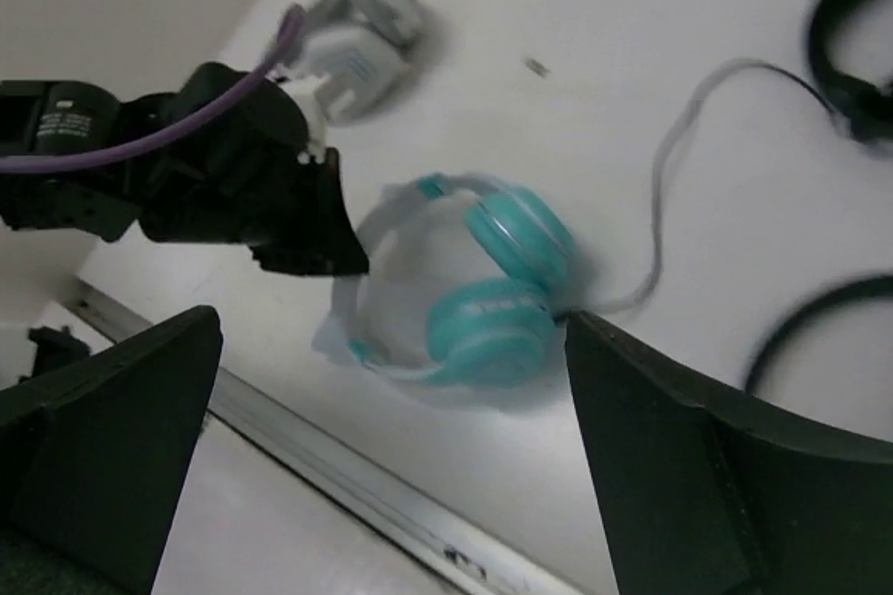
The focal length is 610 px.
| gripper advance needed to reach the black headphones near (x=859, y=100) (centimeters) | 23.4 |
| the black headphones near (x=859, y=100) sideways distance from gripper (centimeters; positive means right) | 28.7 |
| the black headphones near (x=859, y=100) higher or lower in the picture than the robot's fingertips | higher |
